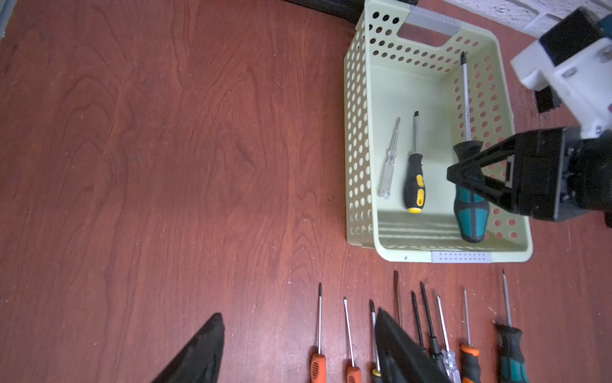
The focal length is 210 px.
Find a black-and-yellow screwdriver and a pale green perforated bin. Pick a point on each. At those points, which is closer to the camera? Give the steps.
Black-and-yellow screwdriver: pixel (415, 184), depth ≈ 30.4 cm
Pale green perforated bin: pixel (402, 76), depth ≈ 36.2 cm
Depths: 30.4 < 36.2
Closer: black-and-yellow screwdriver
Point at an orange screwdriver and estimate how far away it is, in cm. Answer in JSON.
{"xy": [317, 362], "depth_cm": 24.3}
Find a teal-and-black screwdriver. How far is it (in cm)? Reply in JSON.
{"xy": [470, 208], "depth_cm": 23.9}
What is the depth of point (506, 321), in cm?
32.4
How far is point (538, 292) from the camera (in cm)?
34.7
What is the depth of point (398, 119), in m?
0.340
